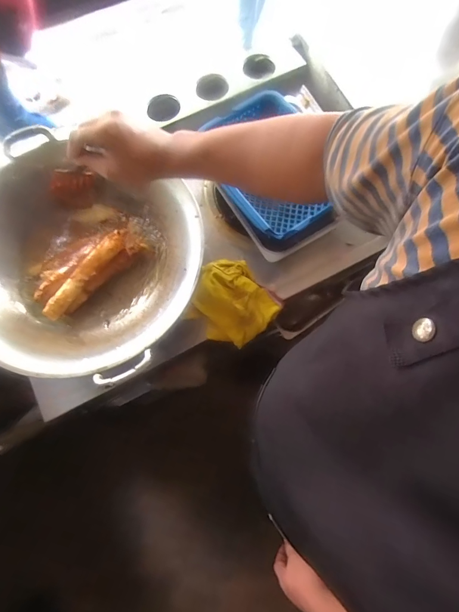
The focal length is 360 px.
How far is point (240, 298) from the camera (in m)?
0.70
